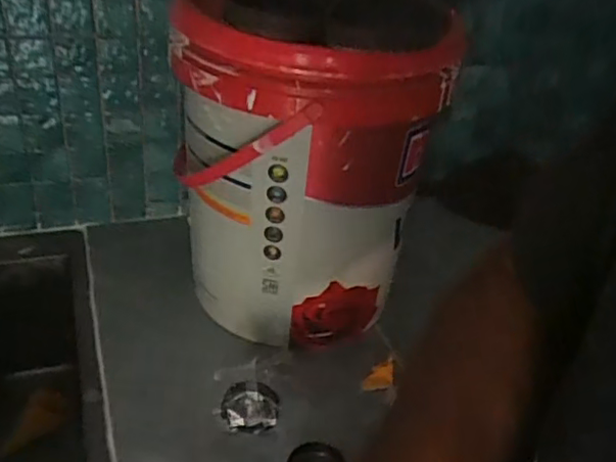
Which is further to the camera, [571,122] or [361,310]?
[571,122]

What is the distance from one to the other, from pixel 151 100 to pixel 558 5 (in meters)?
0.721

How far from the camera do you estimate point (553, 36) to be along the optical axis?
1.121 metres

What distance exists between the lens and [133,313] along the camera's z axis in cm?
79.1

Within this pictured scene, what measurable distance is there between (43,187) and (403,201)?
1.673ft

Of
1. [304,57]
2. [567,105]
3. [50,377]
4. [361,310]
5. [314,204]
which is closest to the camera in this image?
[304,57]

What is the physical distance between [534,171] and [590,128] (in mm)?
145

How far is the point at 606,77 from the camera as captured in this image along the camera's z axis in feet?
3.902

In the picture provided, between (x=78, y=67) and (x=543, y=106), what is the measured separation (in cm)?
78.1

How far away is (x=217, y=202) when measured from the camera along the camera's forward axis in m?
0.697

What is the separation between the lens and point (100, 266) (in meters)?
0.868

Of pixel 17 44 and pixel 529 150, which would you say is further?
pixel 529 150

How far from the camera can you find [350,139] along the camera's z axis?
2.037 ft

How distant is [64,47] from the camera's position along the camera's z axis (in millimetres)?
808

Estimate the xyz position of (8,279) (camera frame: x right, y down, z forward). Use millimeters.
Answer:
(-414, 67, 896)

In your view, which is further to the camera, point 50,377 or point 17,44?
point 50,377

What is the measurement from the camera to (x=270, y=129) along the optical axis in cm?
61.5

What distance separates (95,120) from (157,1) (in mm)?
184

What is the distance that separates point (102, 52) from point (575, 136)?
862 mm

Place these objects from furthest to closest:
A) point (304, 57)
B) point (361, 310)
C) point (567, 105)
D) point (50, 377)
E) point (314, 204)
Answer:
point (567, 105) → point (50, 377) → point (361, 310) → point (314, 204) → point (304, 57)

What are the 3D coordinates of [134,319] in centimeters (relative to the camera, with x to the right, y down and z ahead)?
(-21.2, 10.8, 78.7)

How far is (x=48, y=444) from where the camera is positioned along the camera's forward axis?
0.900 meters

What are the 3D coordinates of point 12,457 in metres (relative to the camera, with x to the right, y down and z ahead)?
(-0.406, 0.311, 0.888)
